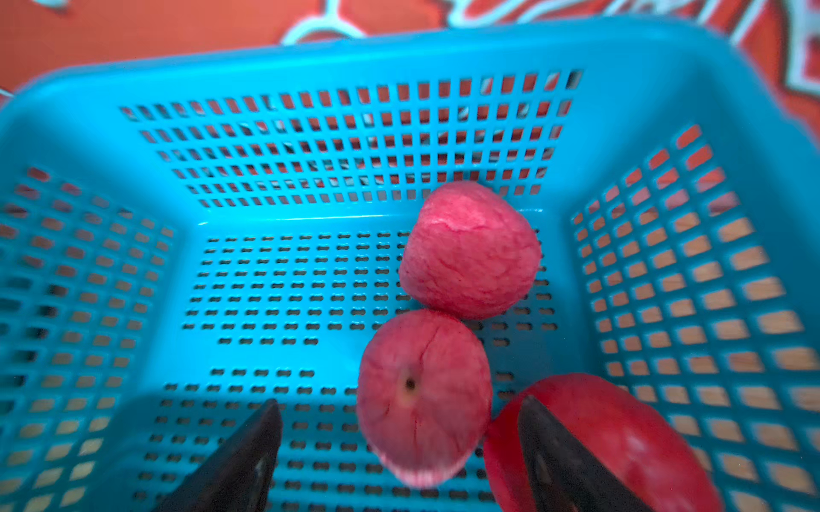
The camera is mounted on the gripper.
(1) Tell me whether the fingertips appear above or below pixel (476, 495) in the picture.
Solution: Above
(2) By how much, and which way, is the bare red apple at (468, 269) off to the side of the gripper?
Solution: 3.0 centimetres to the right
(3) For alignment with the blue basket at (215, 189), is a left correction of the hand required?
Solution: Yes
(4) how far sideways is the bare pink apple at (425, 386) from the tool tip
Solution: 0.9 centimetres to the right
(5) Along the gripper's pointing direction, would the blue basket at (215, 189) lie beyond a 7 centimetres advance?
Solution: Yes
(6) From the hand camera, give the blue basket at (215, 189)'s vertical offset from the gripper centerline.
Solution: 3.2 centimetres up
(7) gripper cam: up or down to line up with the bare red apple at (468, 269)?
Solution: Up
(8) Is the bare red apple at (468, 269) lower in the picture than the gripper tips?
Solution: No
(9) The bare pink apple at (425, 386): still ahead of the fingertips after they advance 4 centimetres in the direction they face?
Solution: No
